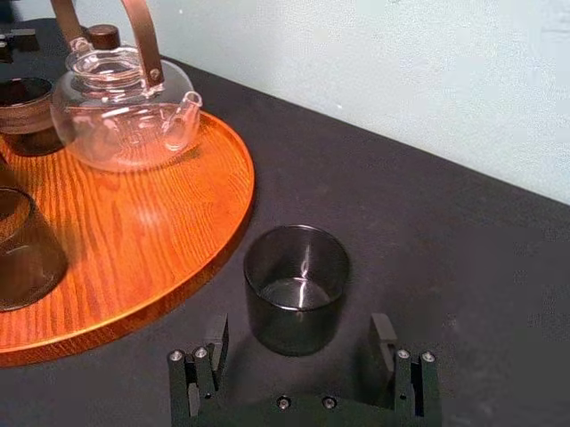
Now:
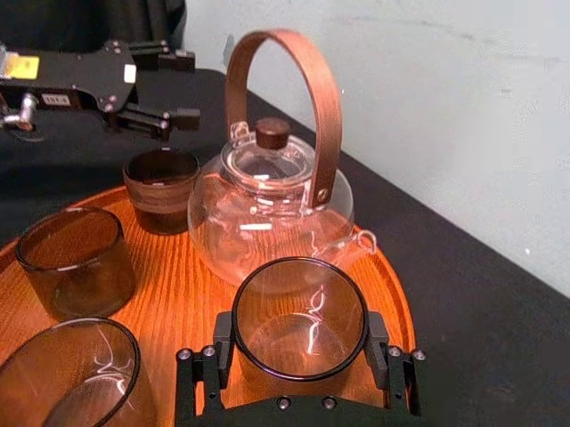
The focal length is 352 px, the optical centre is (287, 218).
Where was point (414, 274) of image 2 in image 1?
[259, 138]
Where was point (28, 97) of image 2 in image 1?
out of view
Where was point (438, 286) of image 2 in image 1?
[277, 142]
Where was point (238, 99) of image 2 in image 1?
[68, 15]
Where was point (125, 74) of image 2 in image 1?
out of view
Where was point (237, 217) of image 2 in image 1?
[97, 109]
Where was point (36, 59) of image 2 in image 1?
out of view
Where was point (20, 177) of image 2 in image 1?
out of view
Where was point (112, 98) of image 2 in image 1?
out of view
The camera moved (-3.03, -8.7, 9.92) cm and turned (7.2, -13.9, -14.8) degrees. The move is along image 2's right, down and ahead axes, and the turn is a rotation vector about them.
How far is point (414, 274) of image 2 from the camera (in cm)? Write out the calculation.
Same point in image 1: (259, 138)
Lens distortion: small
Corrected for the turn = (259, 138) rotated by (-7.2, 13.9, 14.8) degrees = (360, 189)
Shift in y = 189 - 274 = -85 px
Pixels from centre = 189 - 218 = -29 px
Depth = (focal length * move down - pixels from centre * move ahead) / shift = (352 * (-8.7) - (-29) * 9.92) / (-85) = (-3062.4 - (-287.68)) / (-85) = -2774.72 / (-85) = 32.6 cm
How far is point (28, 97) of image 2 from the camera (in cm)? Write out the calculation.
Same point in image 1: out of view, so can't triangulate
Depth by eye ≈ 26.9 cm
